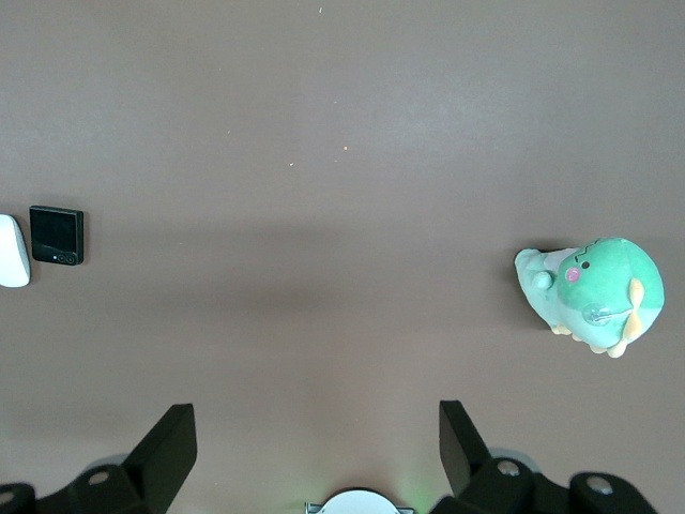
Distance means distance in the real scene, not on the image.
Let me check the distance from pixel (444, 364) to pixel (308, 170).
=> 363 mm
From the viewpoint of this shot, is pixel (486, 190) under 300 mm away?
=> No
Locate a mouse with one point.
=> (11, 251)
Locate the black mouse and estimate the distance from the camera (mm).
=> Black mouse not visible
